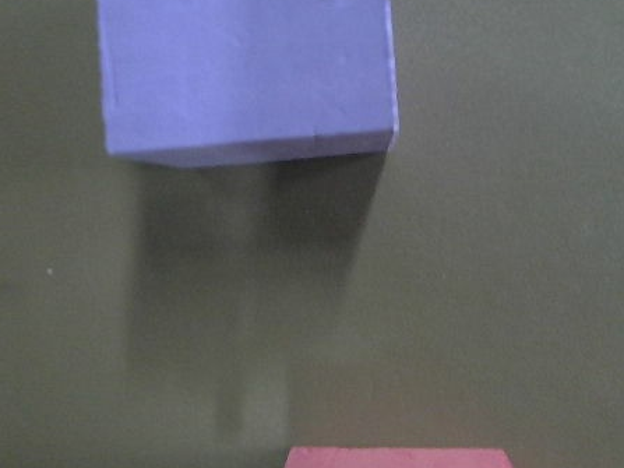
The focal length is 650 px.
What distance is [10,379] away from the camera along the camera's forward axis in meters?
0.204

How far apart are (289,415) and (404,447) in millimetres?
35

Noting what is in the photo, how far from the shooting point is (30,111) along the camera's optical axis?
19.9 cm

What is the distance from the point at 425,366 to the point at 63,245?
0.115m

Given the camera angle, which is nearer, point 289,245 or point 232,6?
point 232,6

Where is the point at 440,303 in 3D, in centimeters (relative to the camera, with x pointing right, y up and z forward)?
(3.8, -2.0, 18.9)

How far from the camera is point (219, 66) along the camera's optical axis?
0.131m

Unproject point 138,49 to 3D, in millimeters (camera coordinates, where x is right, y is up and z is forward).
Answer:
(-36, 38, 133)

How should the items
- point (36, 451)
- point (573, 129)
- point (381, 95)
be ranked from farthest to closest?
1. point (36, 451)
2. point (573, 129)
3. point (381, 95)

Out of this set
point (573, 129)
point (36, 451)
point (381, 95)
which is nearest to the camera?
point (381, 95)

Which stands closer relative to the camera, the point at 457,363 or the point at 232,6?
the point at 232,6

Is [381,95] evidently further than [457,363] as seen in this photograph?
No

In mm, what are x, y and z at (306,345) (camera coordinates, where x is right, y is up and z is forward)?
(-2, -33, 194)

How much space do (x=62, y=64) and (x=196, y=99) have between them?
8.8 centimetres

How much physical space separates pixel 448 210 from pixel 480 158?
18 mm

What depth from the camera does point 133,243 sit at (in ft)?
0.648

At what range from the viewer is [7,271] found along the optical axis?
0.202 metres

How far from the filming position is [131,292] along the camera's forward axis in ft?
0.651

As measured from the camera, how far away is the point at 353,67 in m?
0.128

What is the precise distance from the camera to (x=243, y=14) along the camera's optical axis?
13.0cm

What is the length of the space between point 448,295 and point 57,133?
127mm

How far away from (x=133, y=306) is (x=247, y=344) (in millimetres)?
37

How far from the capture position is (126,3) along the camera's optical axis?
13.3 cm
